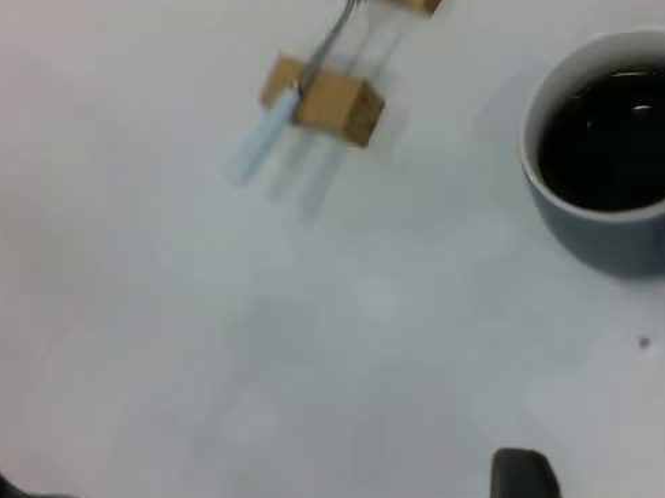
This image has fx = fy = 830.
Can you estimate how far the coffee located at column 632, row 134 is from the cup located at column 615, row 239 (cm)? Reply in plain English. Measured in 3D, the distance from the cup located at column 615, row 239 to the coffee located at column 632, row 134 is 6.7 cm.
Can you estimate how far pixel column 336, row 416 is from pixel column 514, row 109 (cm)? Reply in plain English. Measured in 3D, the distance from pixel column 514, row 109 to pixel column 336, row 416 is 19.3 cm.
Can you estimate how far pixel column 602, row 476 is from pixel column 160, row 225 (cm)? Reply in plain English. Measured in 3D, the distance from pixel column 160, row 225 to pixel column 602, row 476 is 31.3 cm.
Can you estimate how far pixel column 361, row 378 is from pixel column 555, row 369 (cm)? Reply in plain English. Measured in 3D, the distance from pixel column 555, row 369 to pixel column 361, row 378 is 10.6 cm.
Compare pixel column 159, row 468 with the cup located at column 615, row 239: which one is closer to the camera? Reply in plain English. Of pixel column 159, row 468 and the cup located at column 615, row 239, the lower depth value goes to the cup located at column 615, row 239.
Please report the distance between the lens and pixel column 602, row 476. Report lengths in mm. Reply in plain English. Relative to the camera, pixel column 602, row 476 sits at a depth of 382 mm.
